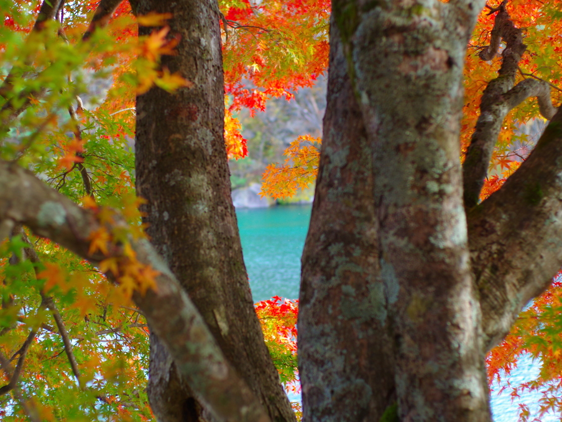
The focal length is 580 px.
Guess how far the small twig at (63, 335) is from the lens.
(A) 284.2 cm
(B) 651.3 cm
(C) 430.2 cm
A
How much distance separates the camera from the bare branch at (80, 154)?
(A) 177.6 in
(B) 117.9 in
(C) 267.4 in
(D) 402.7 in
B
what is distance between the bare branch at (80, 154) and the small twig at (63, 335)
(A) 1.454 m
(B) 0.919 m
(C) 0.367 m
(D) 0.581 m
B
